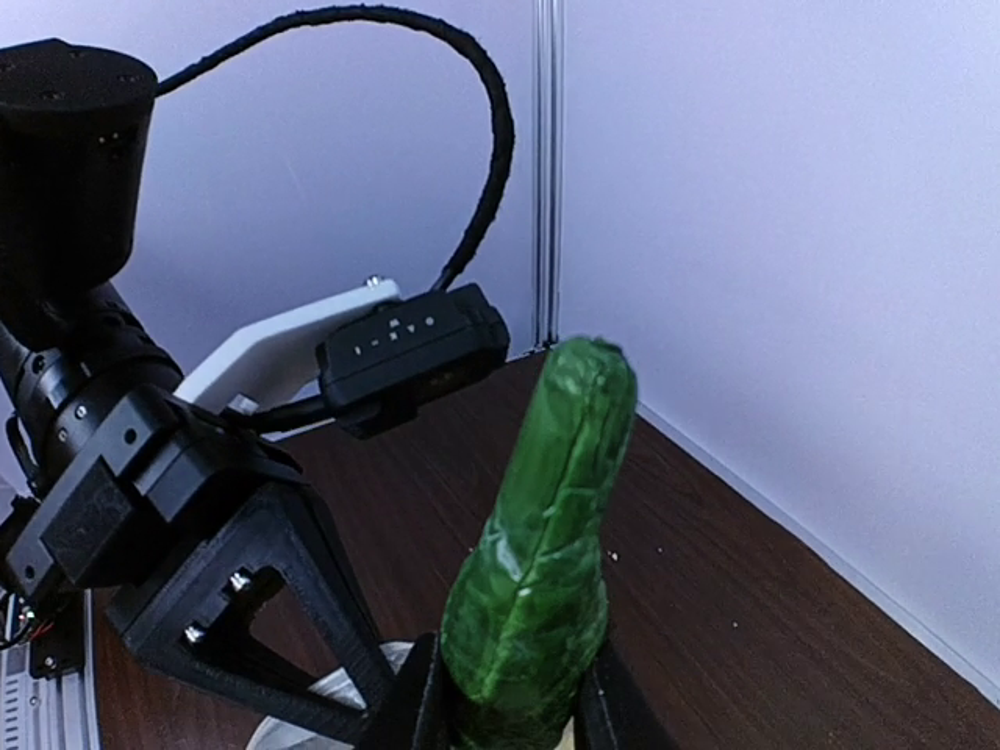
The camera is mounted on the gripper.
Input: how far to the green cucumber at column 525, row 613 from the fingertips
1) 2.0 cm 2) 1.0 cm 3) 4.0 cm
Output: 3
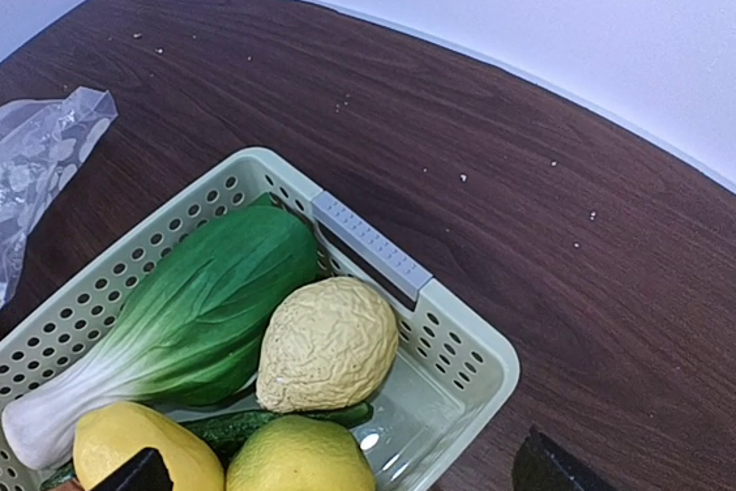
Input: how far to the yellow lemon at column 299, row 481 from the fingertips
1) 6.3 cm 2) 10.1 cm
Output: 2
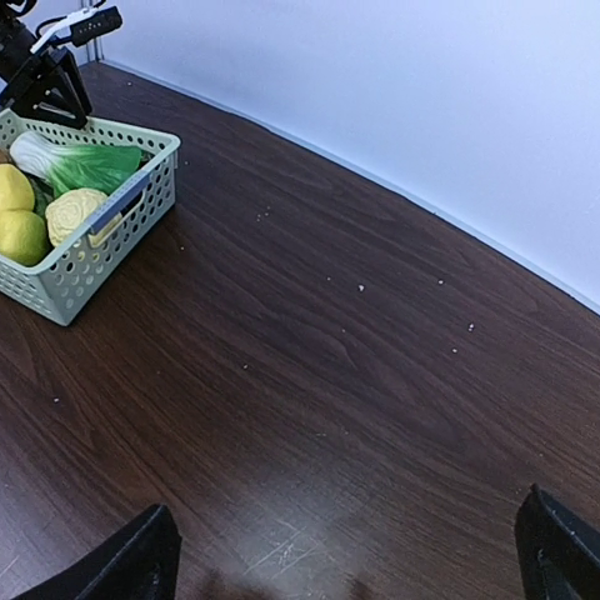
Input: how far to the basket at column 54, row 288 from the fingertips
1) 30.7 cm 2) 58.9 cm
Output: 1
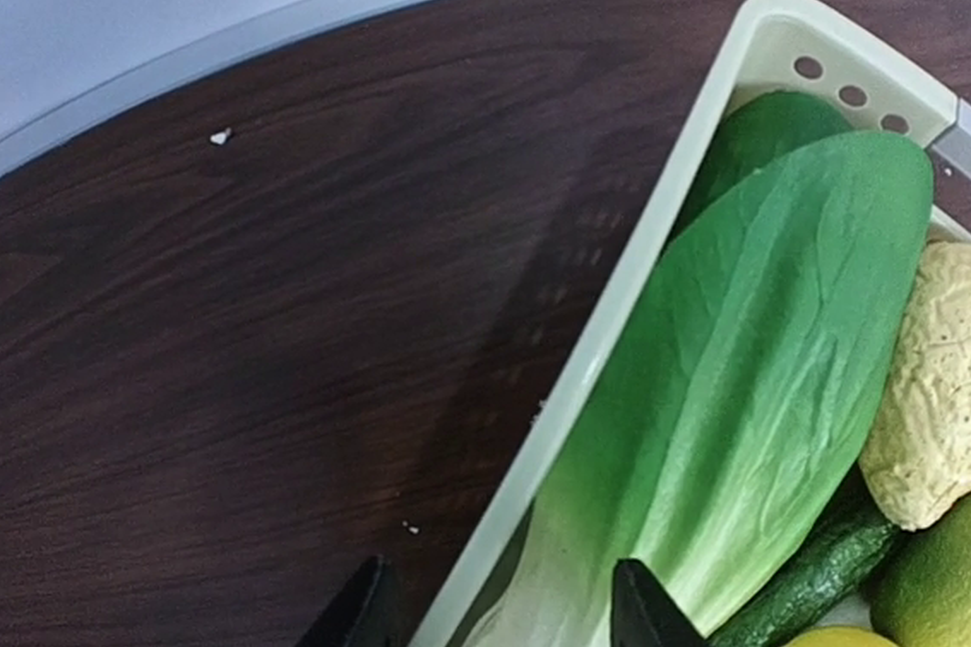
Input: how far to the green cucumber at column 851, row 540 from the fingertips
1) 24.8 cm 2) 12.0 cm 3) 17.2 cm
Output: 2
